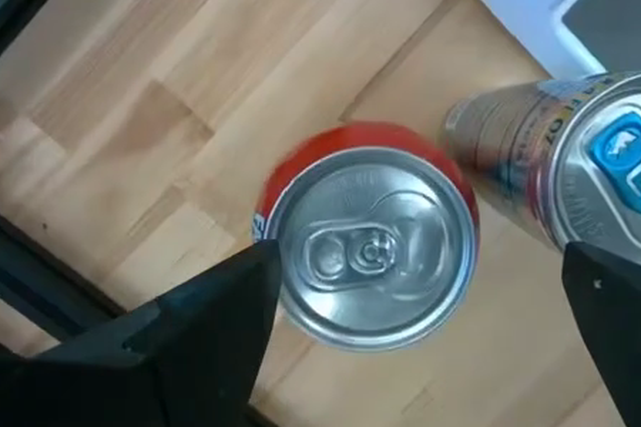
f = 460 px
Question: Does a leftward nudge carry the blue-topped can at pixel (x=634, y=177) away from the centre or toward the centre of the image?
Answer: toward the centre

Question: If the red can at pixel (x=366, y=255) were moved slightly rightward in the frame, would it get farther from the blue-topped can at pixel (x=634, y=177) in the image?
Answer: no

